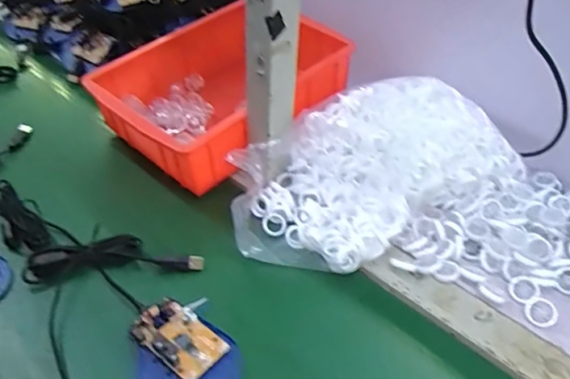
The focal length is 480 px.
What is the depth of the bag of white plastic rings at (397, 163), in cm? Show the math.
Edges: (236, 245), (484, 112)
Actual span ≈ 31.7 cm
Apparent span = √((484 − 236)² + (245 − 112)²) = 281 px
Distance = focal length × actual span ÷ apparent span = 480 × 31.7 ÷ 281 = 54.1 cm
